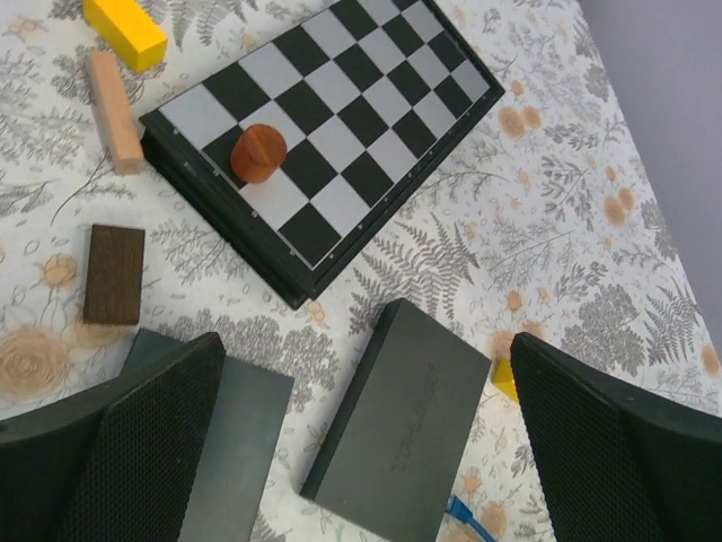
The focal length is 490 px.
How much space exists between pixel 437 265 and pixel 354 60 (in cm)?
18.7

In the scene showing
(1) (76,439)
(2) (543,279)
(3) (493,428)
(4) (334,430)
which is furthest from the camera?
(2) (543,279)

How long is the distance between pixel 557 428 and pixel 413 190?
297 millimetres

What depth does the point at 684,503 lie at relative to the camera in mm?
66

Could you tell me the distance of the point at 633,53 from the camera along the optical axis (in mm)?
698

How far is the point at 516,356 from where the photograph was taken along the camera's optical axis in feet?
0.478

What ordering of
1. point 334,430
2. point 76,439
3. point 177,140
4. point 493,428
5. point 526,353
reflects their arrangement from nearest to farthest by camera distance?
point 76,439 → point 526,353 → point 177,140 → point 334,430 → point 493,428

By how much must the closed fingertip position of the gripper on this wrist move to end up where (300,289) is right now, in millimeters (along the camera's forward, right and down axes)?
(178, -43, -8)

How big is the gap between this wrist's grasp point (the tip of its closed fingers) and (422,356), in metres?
0.228

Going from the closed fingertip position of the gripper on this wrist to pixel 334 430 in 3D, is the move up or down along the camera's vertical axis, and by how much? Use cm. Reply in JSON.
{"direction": "down", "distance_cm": 9.0}

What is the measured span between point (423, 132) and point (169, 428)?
1.167 feet

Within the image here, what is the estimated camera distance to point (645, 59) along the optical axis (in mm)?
687

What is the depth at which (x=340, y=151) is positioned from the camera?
36.8 cm

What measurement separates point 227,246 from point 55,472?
281mm

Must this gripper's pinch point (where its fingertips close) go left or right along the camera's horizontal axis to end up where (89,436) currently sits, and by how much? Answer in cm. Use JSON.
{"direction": "left", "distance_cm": 4.7}

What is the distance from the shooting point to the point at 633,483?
0.079m

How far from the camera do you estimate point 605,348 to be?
1.693 ft

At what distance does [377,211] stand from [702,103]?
55.6cm

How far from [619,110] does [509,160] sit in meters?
0.272

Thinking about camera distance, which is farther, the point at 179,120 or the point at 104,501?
the point at 179,120

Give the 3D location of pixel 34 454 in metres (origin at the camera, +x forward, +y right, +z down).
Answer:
(0.068, -0.045, 0.025)

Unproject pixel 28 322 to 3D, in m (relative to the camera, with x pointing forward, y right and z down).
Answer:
(0.278, -0.188, 0.029)

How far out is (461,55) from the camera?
1.540ft

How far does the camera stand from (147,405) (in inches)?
3.97

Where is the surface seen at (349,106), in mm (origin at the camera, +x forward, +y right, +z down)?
(384, -9, -129)

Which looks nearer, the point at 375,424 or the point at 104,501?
the point at 104,501

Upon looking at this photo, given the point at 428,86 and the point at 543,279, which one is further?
the point at 543,279
